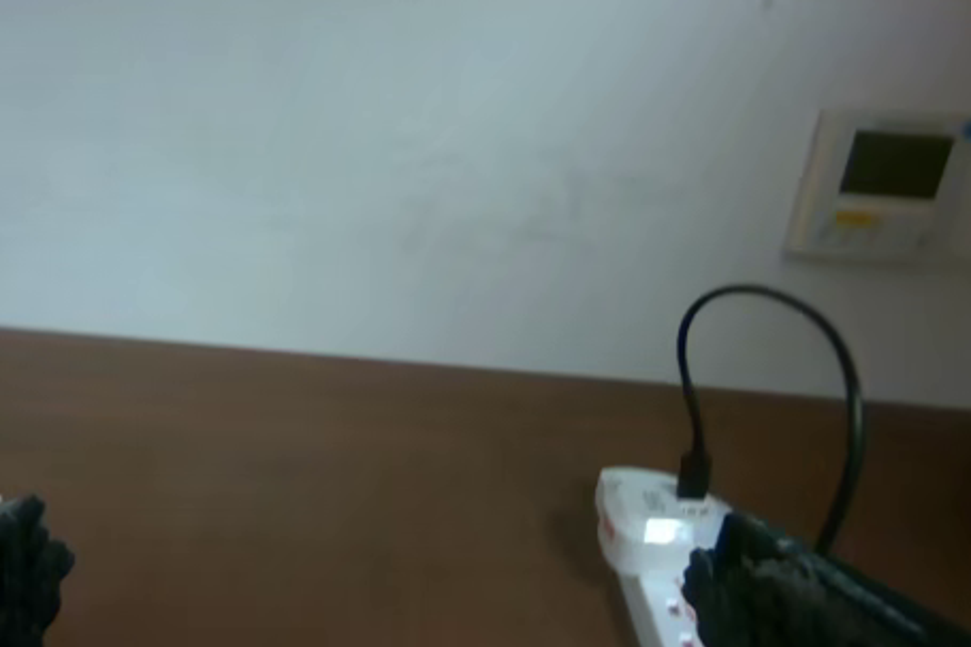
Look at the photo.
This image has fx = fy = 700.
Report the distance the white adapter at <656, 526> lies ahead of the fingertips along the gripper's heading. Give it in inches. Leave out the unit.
8.3
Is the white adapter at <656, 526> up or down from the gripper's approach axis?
down
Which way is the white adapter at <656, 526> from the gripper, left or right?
right
